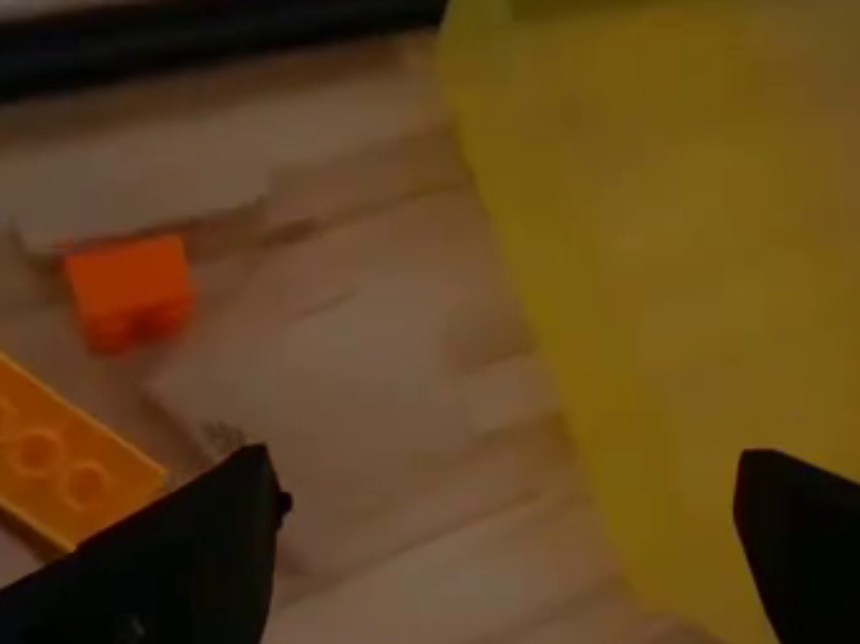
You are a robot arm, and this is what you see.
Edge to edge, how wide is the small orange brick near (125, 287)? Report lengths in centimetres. 3.3 cm
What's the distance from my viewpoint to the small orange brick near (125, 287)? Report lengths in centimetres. 23.0 cm
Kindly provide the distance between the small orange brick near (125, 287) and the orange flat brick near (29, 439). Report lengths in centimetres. 4.9 cm
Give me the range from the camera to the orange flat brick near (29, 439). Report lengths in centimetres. 22.3 cm
